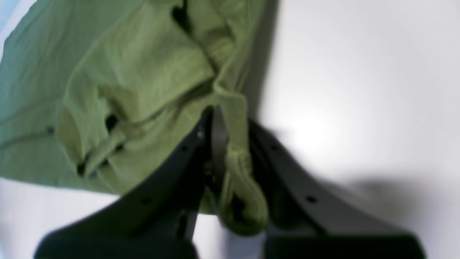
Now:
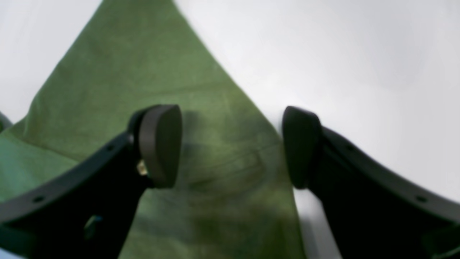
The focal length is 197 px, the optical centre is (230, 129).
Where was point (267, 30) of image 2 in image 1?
out of view
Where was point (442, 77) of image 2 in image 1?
out of view
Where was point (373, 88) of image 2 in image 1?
out of view
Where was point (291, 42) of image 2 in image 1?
out of view
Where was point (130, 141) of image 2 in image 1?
on the gripper
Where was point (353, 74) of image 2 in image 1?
out of view
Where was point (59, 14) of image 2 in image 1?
out of view
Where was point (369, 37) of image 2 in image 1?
out of view
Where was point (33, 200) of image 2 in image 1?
on the gripper
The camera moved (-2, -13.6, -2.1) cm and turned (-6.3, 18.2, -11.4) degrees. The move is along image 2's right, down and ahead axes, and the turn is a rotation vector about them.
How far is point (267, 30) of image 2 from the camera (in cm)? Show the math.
In image 1: out of view, so can't triangulate
Depth ≈ 14.9 cm
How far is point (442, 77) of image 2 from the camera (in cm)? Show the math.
In image 1: out of view, so can't triangulate
Depth ≈ 13.0 cm
